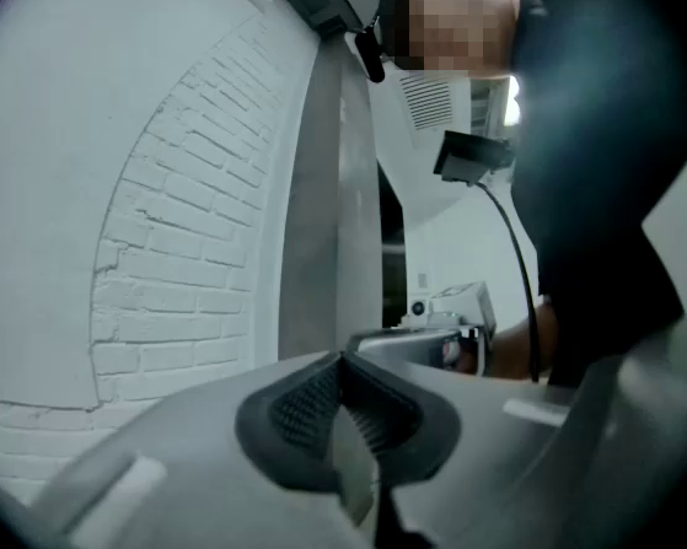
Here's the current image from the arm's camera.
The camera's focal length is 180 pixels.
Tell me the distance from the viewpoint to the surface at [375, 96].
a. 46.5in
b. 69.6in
a. 46.5in
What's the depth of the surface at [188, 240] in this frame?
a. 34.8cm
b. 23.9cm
a. 34.8cm
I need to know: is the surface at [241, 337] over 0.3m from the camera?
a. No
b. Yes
b. Yes
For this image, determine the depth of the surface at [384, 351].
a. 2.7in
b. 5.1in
b. 5.1in
